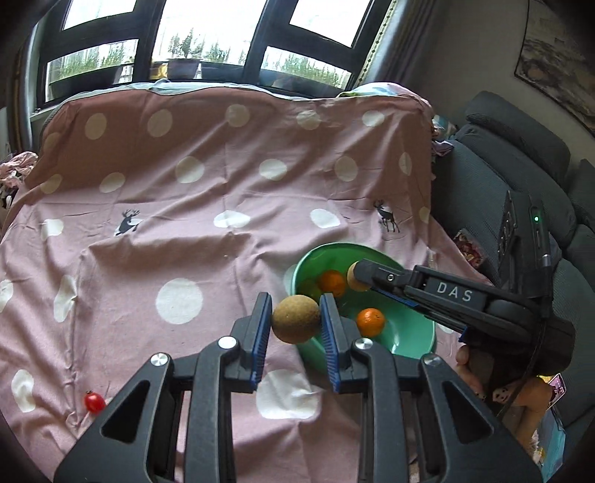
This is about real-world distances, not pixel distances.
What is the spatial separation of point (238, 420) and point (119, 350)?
16.6cm

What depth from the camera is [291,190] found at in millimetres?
532

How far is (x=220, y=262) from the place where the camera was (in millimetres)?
328

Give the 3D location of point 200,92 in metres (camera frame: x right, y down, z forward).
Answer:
(-0.250, -0.387, 0.453)

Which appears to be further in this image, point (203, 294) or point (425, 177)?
point (425, 177)

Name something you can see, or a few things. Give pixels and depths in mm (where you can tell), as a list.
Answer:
- green bowl (412, 340): 278 mm
- dark grey sofa (520, 168)
- pink cloth (186, 223): 359 mm
- brown cork ball (295, 318): 112 mm
- cherry tomato (93, 402)

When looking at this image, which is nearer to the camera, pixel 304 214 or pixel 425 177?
pixel 304 214

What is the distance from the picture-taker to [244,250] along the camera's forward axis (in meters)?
0.34

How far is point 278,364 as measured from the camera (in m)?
0.23

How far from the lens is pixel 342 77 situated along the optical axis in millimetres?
1186

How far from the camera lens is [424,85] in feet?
3.13

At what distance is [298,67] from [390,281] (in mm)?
1411

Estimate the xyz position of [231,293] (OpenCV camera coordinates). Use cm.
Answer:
(-9.1, 6.9, 29.9)

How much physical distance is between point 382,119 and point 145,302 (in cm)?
72.0

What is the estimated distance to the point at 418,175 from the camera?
620 mm

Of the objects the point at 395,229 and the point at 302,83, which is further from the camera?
the point at 302,83

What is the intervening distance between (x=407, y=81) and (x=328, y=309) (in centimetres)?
138.1

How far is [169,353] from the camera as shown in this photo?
0.22 m
